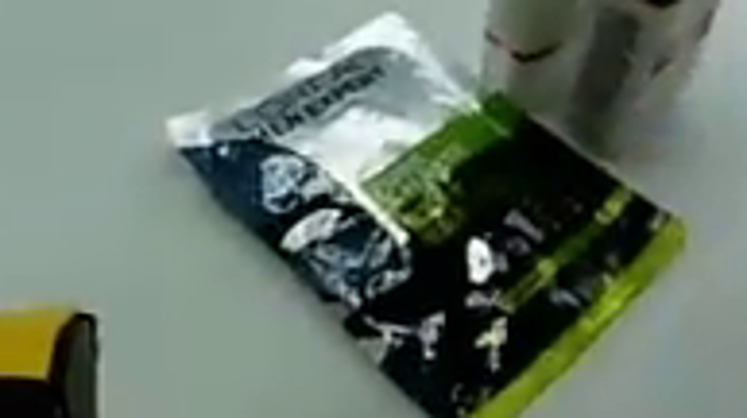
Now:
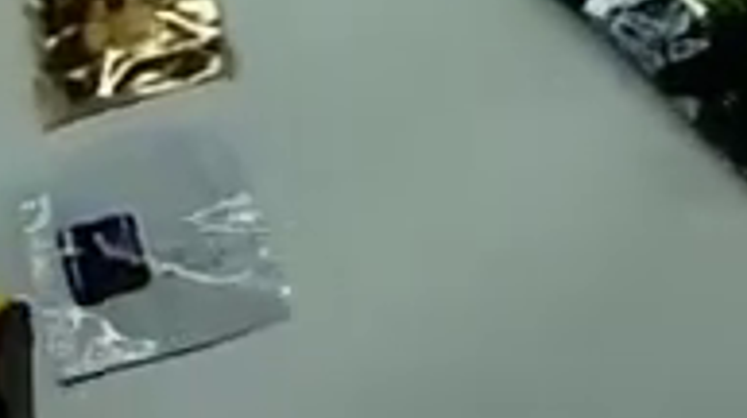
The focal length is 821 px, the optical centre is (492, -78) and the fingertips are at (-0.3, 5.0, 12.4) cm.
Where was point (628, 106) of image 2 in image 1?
[320, 347]
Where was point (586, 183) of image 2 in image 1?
out of view
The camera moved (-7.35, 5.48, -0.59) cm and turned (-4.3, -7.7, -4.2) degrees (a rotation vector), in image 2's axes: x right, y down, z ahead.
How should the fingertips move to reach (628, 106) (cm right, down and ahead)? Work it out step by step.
Same point in image 1: (320, 347)
Lens distortion: too large to triangulate
Depth ≈ 24.9 cm
Right of the camera ≈ 4.3 cm
Down from the camera ≈ 5.7 cm
From the fingertips = (right, down, depth) - fingertips = (4.3, 5.7, 24.9) - (-0.3, 5.0, 12.4) = (4.6, 0.7, 12.5) cm
If I closed now, would that point be between the fingertips? no
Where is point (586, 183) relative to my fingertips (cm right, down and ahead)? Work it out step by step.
Same point in image 1: out of view, so can't triangulate
Depth ≈ 22.5 cm
Right of the camera ≈ 2.7 cm
Down from the camera ≈ 7.5 cm
From the fingertips = (right, down, depth) - fingertips = (2.7, 7.5, 22.5) - (-0.3, 5.0, 12.4) = (3.0, 2.5, 10.1) cm
If I closed now, would that point be between the fingertips? no
